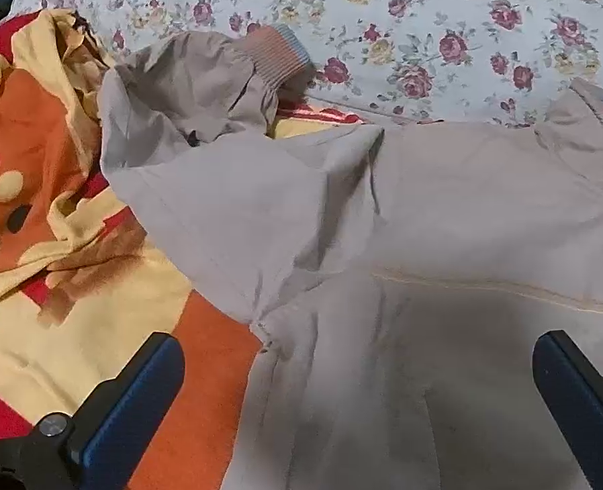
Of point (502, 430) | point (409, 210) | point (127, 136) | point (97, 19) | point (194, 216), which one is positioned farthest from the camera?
point (97, 19)

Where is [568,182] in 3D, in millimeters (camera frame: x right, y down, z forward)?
(200, -45, 263)

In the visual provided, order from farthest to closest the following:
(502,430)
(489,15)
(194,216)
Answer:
(489,15) → (194,216) → (502,430)

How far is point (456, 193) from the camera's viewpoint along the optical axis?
10.70 inches

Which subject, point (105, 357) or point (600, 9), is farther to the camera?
point (600, 9)

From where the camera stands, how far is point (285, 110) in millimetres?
392

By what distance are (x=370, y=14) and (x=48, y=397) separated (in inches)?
15.26

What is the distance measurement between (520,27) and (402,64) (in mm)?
115

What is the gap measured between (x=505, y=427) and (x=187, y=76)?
34.8 cm

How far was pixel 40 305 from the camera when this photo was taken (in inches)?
10.33

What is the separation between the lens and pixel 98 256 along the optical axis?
26.7 centimetres

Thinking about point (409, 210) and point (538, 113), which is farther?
point (538, 113)

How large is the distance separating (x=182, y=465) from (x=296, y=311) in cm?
9.7

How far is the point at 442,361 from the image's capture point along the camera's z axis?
0.175 metres

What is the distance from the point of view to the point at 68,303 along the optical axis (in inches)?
9.93

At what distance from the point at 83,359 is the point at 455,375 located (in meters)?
0.199

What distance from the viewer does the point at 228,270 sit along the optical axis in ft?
0.678

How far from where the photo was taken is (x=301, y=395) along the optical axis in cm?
17.5

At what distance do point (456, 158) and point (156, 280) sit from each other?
23.2cm

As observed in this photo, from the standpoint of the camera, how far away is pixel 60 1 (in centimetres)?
45.9

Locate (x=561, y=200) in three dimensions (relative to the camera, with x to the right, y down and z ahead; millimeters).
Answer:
(185, -30, 255)

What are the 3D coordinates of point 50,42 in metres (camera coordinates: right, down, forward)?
(-0.295, -0.218, 0.367)

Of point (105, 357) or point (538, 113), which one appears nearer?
point (105, 357)
